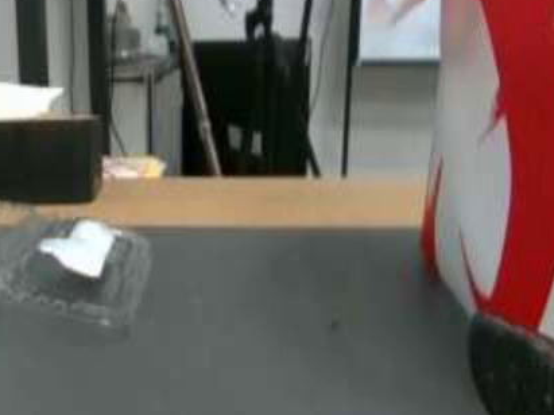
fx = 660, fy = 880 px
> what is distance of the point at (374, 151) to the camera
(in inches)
About 123.4 inches from the camera.
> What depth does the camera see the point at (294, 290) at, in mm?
Maybe 525 millimeters.
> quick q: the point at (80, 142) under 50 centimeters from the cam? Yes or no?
No.
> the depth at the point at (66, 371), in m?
Maybe 0.382 meters.
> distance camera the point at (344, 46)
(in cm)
I'd say 281.6 centimeters.
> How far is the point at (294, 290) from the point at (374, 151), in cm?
Around 264.9 centimeters.
